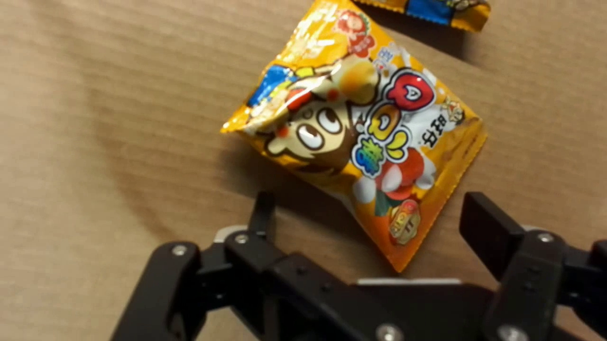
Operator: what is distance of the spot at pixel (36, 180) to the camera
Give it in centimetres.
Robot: 14
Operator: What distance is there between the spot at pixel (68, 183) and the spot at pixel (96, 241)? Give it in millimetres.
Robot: 27
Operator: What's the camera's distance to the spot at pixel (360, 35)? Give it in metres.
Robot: 0.15
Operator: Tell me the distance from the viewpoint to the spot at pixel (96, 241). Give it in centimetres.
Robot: 15
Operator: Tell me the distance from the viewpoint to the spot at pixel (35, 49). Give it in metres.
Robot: 0.15
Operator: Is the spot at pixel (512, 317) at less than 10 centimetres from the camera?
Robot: Yes
